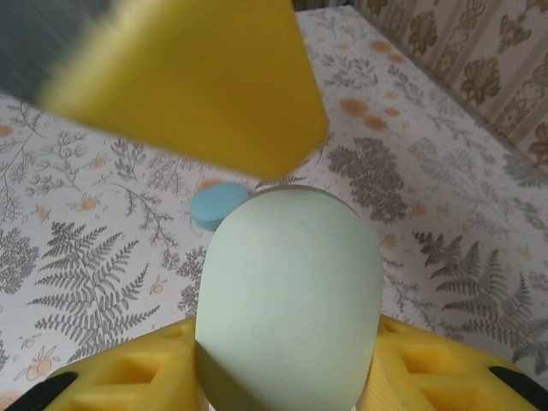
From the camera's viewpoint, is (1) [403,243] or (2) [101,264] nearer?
(2) [101,264]

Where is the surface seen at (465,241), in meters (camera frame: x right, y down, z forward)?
(0.201, 0.039, 0.353)

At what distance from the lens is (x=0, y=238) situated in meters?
0.319

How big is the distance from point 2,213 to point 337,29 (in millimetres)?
567

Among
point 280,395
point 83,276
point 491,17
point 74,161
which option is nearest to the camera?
point 280,395

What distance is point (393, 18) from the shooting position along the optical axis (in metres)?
0.618

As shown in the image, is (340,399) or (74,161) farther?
(74,161)

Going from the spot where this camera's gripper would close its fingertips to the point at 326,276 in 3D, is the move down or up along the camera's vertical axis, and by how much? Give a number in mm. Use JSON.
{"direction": "up", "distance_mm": 21}

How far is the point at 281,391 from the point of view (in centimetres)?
6.6

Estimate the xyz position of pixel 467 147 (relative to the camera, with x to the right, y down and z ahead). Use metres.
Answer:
(0.253, -0.076, 0.438)

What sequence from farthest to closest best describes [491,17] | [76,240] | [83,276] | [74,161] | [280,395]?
1. [491,17]
2. [74,161]
3. [76,240]
4. [83,276]
5. [280,395]

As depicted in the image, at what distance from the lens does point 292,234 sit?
0.070 meters

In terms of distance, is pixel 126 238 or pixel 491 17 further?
pixel 491 17

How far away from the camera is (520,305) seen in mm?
315

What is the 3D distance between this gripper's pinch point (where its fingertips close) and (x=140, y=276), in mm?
250

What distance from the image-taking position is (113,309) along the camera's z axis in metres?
0.288

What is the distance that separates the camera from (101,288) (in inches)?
11.74

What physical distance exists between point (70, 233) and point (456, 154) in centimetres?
45.7

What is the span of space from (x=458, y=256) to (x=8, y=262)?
43.7 centimetres

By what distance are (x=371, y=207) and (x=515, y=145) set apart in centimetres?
27.0

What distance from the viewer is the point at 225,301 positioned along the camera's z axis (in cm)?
6.9

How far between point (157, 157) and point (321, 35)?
0.372 metres

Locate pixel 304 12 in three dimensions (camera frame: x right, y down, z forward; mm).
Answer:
(52, -361, 622)

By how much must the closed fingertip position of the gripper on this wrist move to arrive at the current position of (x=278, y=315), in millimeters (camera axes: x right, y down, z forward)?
(-1, -13, -26)

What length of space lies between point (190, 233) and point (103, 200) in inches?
4.08

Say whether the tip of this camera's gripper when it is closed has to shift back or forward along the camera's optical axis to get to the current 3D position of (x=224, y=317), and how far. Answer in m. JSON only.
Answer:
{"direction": "back", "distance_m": 0.025}

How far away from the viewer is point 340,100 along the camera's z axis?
475mm
